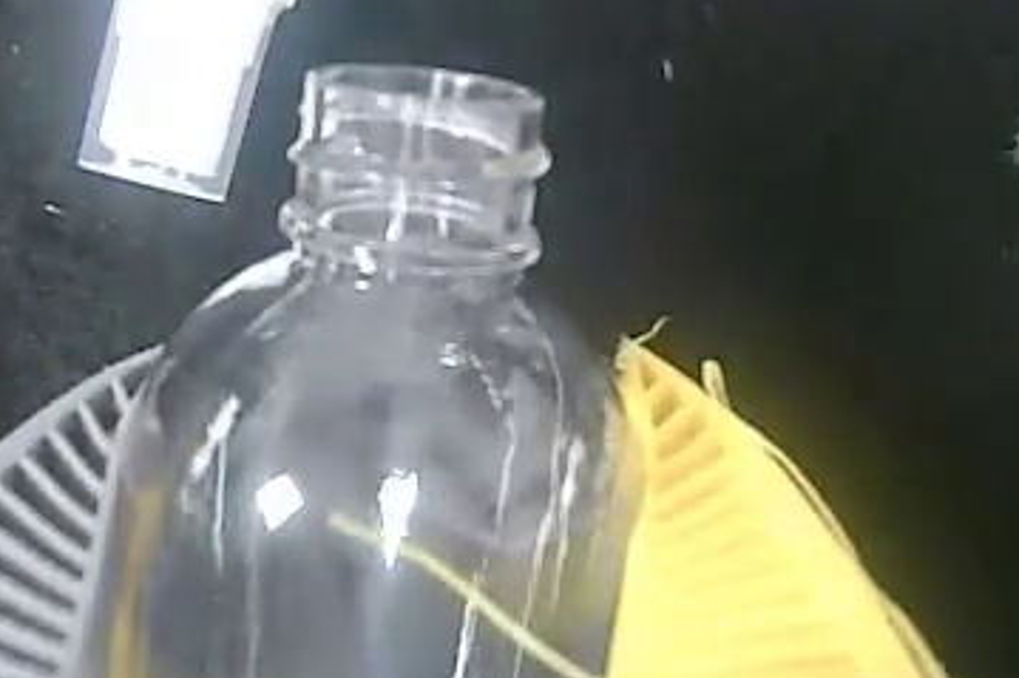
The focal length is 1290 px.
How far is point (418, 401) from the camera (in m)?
0.101
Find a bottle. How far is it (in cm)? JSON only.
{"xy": [378, 475], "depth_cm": 9.8}
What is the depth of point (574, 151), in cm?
16.5
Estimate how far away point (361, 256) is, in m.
0.107
